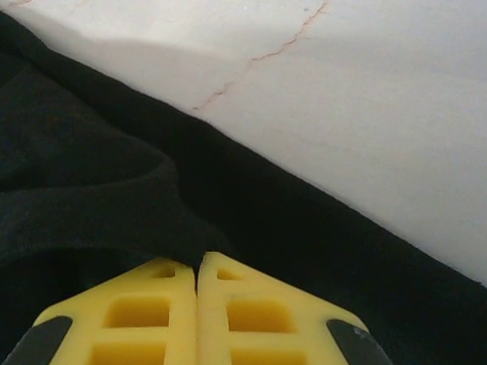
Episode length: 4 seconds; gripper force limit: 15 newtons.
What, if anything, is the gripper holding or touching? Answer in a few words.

A fold of black cloth

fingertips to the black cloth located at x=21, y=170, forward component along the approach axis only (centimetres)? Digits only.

6.1

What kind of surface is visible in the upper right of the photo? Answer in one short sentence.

It is a pale, whitish surface with a thin reddish-brown line across it.

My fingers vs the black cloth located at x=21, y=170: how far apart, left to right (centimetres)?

left by 6.8

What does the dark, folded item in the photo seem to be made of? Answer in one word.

Fabric

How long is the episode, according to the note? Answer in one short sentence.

The episode is 4 seconds long.

